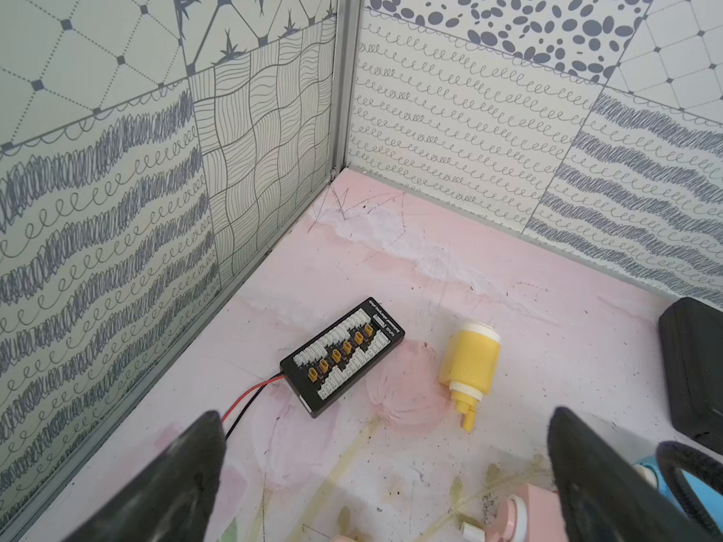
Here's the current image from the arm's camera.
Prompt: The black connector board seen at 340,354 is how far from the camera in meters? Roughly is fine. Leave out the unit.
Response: 0.42

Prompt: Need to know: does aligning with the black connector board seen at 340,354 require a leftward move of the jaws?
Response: Yes

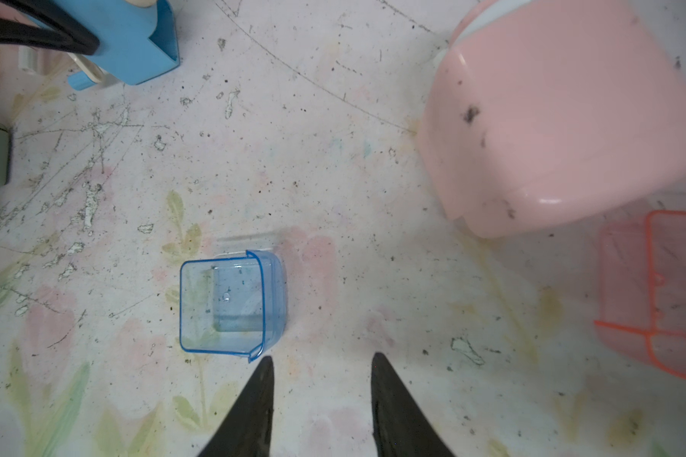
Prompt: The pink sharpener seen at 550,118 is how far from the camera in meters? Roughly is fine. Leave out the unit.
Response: 0.08

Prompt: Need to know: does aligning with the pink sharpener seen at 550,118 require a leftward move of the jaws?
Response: No

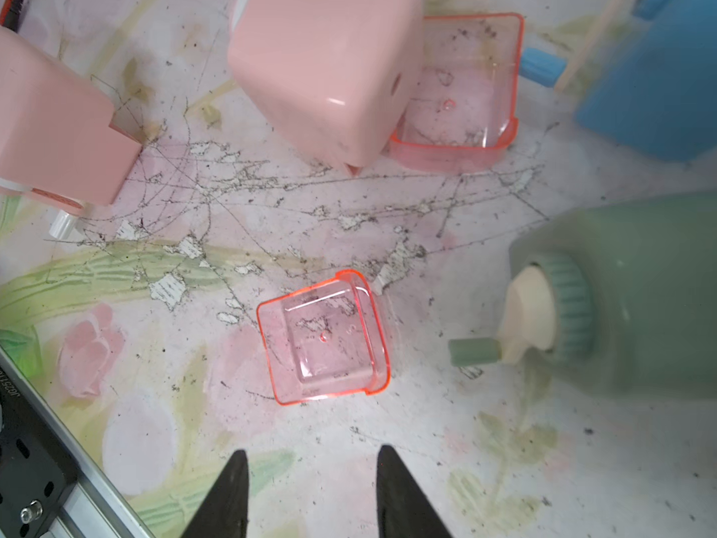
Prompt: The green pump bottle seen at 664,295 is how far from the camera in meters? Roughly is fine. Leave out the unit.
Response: 0.08

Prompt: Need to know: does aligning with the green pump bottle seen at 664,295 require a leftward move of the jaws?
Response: No

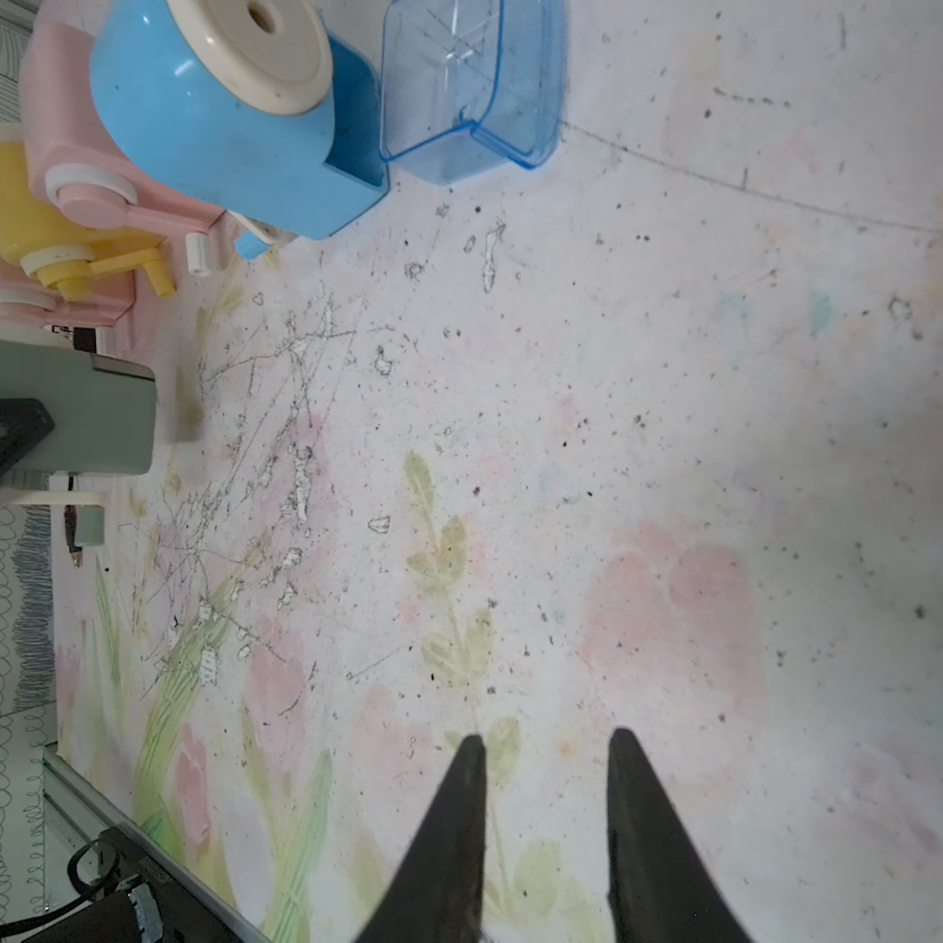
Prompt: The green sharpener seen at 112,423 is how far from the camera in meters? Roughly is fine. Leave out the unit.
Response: 0.28

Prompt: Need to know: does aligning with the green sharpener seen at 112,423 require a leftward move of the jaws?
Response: Yes

